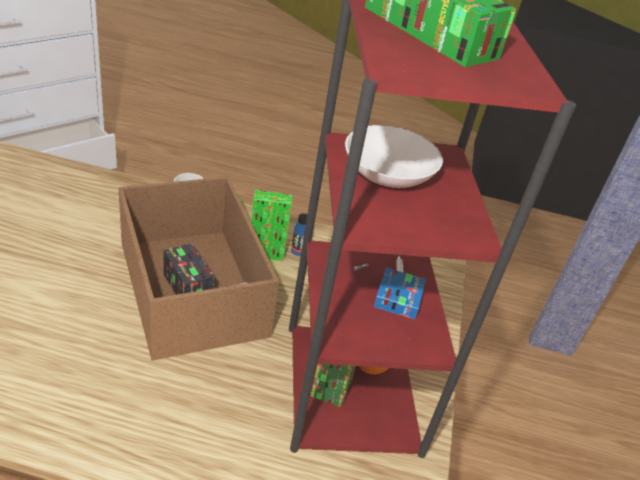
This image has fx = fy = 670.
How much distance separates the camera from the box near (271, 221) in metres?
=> 1.59
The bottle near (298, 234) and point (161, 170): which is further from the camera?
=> point (161, 170)
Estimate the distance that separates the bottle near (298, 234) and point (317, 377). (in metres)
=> 0.45
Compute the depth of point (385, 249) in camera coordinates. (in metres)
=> 0.96
